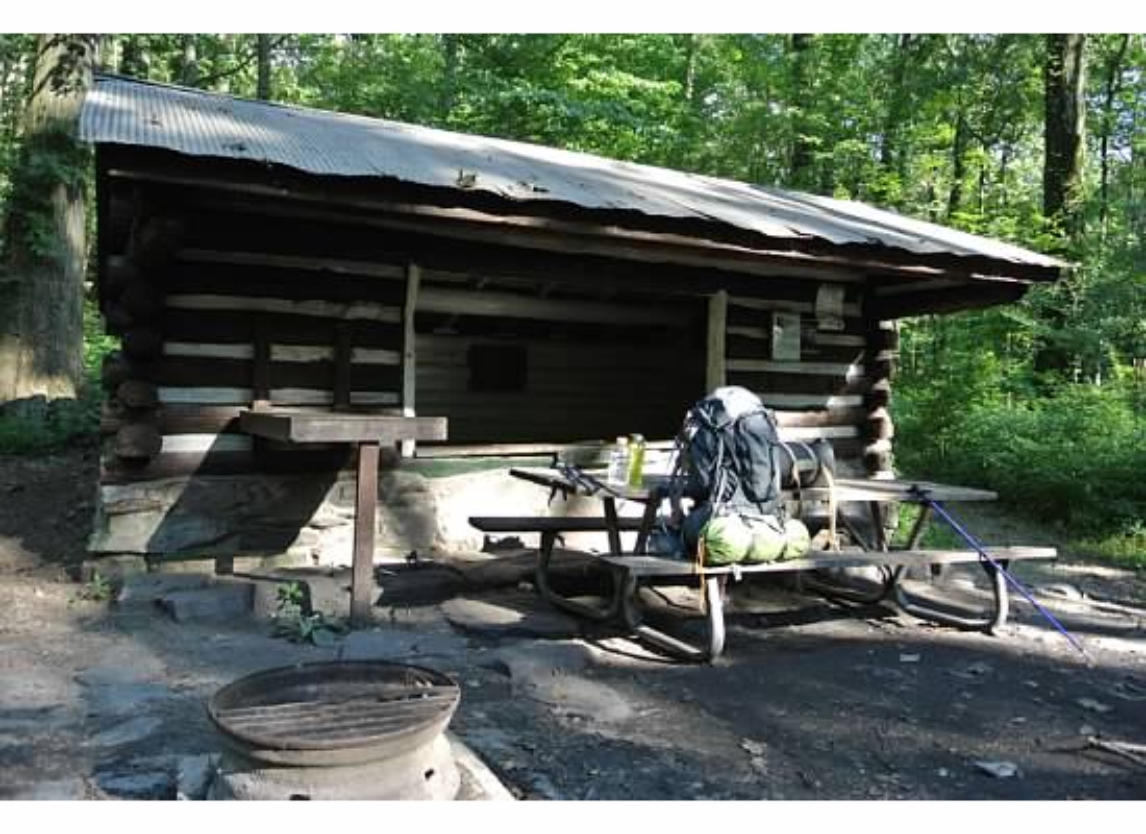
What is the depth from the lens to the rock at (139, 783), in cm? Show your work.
Opposite edges: (96, 784), (174, 784)
Actual span parallel to the image plane ~ 26.8 cm
Apparent span = 174 - 96 = 78 px
Focal length ~ 890 px
Distance = focal length * actual span / apparent span = 890 * 26.8 / 78 = 305.8 cm
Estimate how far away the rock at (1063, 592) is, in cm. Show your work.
Opposite edges: (1037, 588), (1083, 595)
Actual span parallel to the image plane ~ 36.6 cm
Apparent span = sqrt((1083 - 1037)**2 + (595 - 588)**2) = 47 px
Distance = focal length * actual span / apparent span = 890 * 36.6 / 47 = 693.1 cm
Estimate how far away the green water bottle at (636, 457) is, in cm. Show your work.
Opposite edges: (639, 434), (633, 487)
Actual span parallel to the image plane ~ 33.1 cm
Apparent span = sqrt((639 - 633)**2 + (487 - 434)**2) = 53 px
Distance = focal length * actual span / apparent span = 890 * 33.1 / 53 = 555.8 cm
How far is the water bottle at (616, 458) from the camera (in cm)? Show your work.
Opposite edges: (621, 437), (616, 484)
Actual span parallel to the image plane ~ 31.4 cm
Apparent span = sqrt((621 - 616)**2 + (484 - 437)**2) = 47 px
Distance = focal length * actual span / apparent span = 890 * 31.4 / 47 = 594.6 cm
